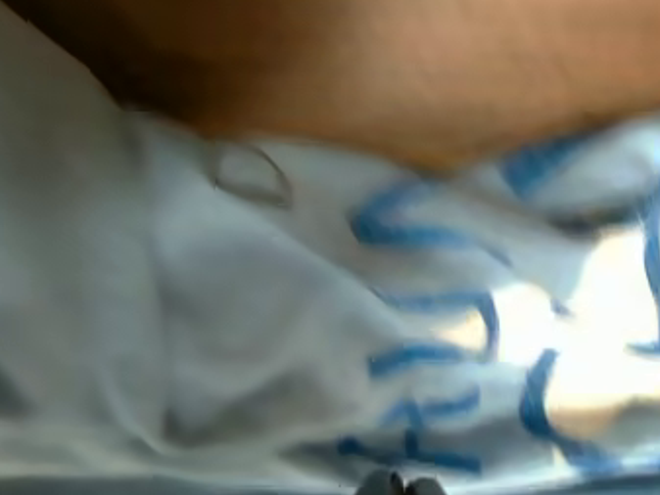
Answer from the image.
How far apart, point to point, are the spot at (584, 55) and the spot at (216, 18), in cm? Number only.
6.6

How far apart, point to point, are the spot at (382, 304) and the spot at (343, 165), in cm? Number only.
2.7

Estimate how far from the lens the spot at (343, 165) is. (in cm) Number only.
11.8

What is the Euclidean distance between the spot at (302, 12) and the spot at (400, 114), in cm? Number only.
2.5

